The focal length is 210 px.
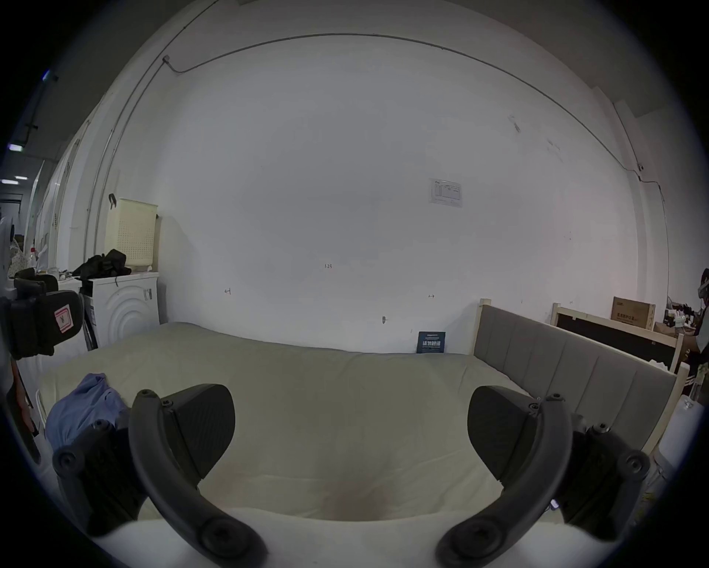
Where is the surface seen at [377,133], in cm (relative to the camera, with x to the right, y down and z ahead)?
(14.1, -94.0, 109.2)

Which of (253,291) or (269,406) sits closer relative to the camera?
(269,406)

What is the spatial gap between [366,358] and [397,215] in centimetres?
80.0

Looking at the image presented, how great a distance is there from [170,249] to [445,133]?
209.8 cm

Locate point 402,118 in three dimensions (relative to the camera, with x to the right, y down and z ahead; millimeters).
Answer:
(317, -1094, 1080)

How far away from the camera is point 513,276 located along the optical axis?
1168 millimetres

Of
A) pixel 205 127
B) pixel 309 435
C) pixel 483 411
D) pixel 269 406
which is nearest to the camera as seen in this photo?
pixel 483 411

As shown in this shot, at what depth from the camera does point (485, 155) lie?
110.0 cm

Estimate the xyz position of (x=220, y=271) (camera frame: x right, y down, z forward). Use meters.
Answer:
(-0.845, -0.079, 1.154)

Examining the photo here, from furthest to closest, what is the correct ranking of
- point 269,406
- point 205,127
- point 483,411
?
point 205,127 → point 269,406 → point 483,411

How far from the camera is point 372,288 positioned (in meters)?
1.168

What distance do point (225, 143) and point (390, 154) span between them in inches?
45.32

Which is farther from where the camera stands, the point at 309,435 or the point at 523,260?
the point at 523,260

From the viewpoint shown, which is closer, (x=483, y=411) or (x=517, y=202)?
(x=483, y=411)

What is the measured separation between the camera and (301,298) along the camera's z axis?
1.168 metres

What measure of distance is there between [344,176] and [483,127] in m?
1.152

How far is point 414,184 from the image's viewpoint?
1122 mm

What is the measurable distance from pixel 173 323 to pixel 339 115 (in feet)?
5.828

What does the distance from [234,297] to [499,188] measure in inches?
74.30

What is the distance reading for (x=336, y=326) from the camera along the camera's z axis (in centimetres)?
118.0

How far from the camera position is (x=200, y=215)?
1.125 meters

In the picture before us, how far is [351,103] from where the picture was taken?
1.068 metres

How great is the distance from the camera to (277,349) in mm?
1027
